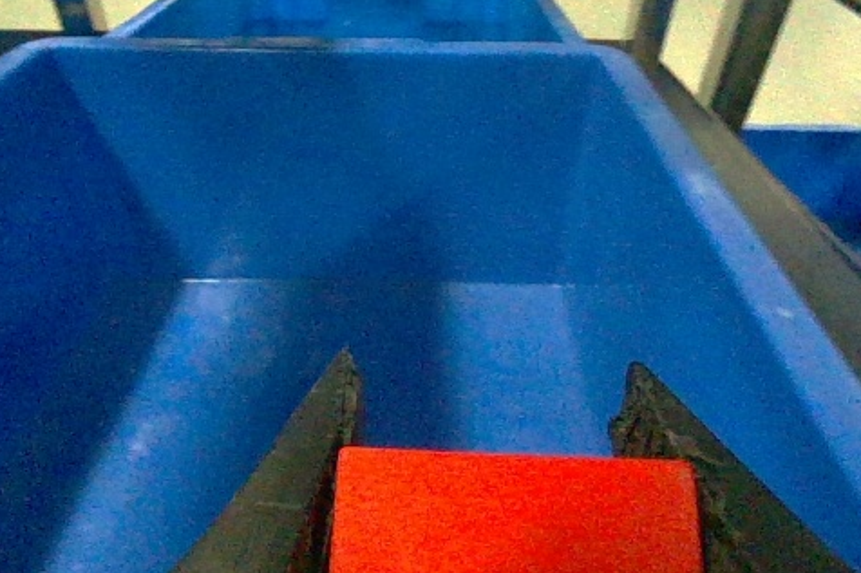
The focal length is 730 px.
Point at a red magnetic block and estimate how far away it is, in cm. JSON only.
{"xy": [451, 543], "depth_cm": 6.6}
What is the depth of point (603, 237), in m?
0.404
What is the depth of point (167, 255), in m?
0.497
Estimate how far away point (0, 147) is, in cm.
37.7
